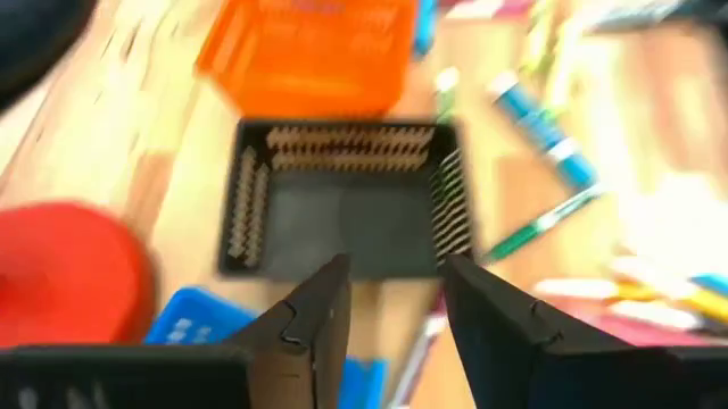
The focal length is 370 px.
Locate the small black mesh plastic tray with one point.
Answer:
[340, 199]

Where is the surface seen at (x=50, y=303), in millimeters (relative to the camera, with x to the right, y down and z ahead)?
(-193, 59, 223)

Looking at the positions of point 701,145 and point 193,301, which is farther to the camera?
point 701,145

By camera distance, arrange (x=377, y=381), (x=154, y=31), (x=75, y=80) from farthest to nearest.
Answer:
(x=154, y=31)
(x=75, y=80)
(x=377, y=381)

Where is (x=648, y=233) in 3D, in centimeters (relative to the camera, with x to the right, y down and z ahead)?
(22.4, 2.0, 29.0)

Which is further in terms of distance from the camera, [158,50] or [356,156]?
[158,50]

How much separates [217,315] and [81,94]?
0.258m

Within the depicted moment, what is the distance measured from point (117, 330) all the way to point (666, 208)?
0.411 metres

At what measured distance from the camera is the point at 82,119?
308mm

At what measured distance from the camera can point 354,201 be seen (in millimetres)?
288

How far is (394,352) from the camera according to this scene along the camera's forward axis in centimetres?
24.6

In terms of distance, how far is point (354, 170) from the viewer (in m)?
0.298

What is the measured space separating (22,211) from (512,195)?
0.356 metres

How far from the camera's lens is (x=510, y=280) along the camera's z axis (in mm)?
269

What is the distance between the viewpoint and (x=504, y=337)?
0.070 m

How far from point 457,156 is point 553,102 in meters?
0.151

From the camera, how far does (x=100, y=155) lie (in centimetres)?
29.6

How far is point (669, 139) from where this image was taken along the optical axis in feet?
1.074
